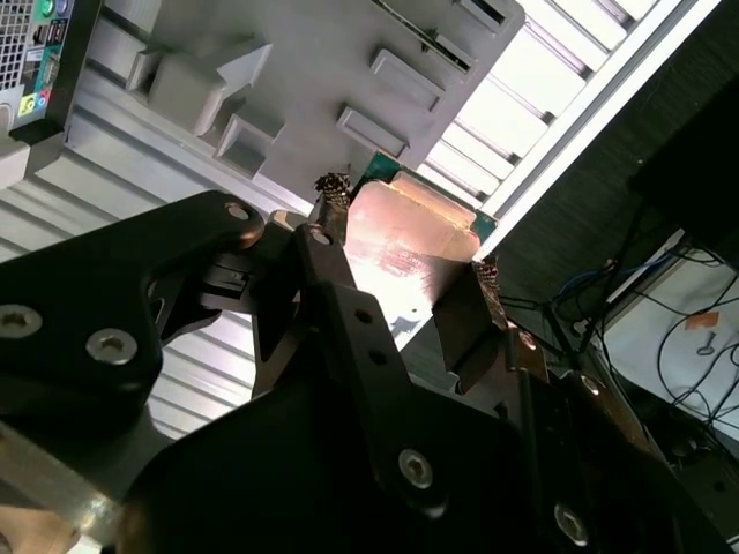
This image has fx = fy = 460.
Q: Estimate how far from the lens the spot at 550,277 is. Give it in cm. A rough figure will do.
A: 144
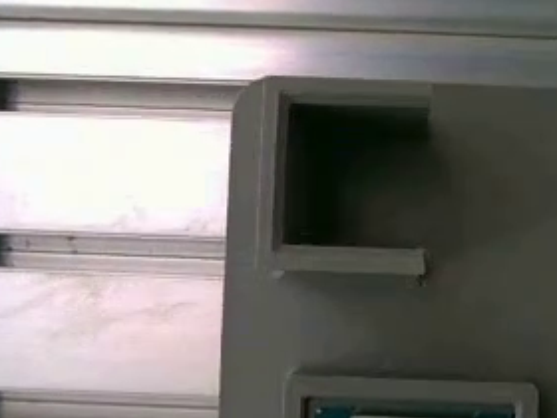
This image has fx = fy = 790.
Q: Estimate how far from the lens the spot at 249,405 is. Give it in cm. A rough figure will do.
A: 19
